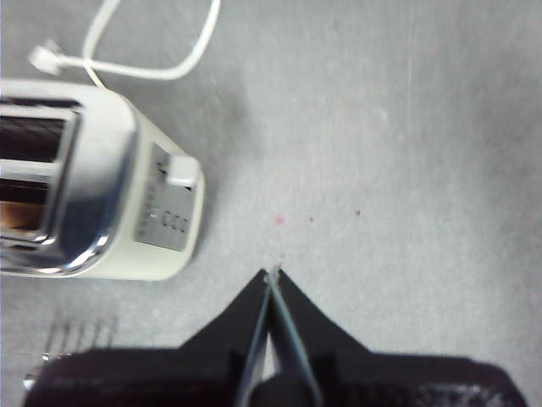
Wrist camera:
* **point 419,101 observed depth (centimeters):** 44.2
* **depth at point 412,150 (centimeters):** 43.2
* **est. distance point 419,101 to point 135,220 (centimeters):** 33.6
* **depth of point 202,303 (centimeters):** 43.2
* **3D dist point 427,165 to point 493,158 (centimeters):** 6.9
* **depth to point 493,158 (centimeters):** 41.7
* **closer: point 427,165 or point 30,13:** point 427,165
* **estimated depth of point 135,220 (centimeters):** 29.6
